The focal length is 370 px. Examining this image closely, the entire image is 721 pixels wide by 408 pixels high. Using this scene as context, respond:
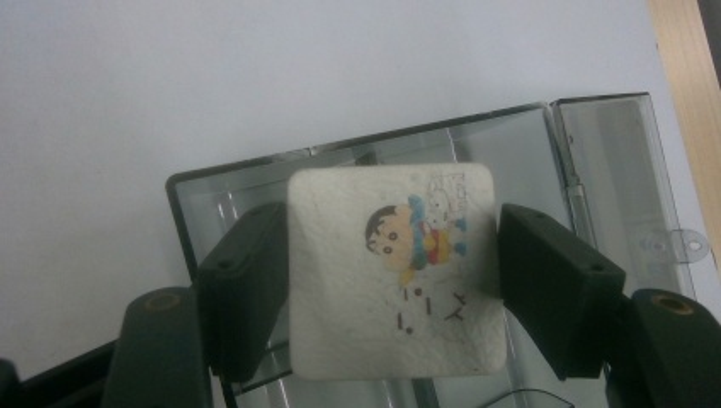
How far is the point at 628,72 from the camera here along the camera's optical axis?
21.2 centimetres

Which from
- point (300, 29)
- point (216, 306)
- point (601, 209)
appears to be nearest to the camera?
point (216, 306)

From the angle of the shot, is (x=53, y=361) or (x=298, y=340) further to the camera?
(x=53, y=361)

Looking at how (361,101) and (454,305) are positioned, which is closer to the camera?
(454,305)

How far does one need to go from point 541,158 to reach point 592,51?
90 millimetres

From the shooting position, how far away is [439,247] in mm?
87

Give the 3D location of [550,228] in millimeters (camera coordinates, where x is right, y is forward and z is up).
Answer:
(41, 79, -5)

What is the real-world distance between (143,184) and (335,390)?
10.4cm

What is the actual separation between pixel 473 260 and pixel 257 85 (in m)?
0.10

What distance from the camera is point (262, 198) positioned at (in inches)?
5.31

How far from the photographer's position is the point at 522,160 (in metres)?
0.17

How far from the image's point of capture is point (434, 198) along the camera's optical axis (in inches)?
3.46

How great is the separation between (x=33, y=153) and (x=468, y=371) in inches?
5.57

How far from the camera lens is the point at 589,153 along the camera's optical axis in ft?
0.63

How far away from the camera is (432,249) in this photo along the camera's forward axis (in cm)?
8.6

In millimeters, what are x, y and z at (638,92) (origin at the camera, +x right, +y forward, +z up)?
(152, 201, 61)

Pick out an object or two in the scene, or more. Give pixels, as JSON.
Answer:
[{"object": "clear plastic hinged box", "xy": [517, 148]}]

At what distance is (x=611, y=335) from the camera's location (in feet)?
0.21
